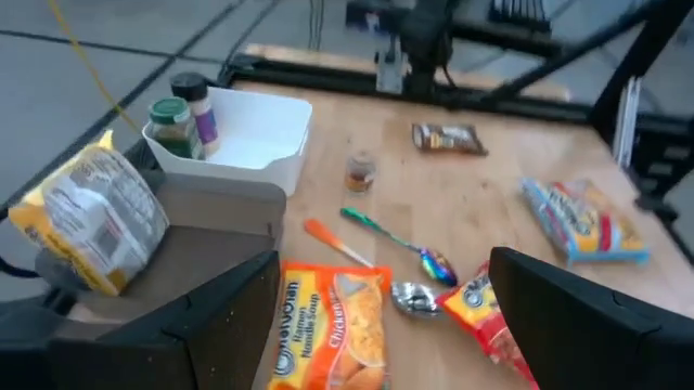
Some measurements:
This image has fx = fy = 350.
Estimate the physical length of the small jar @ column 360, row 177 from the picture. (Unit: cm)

around 5.8 cm

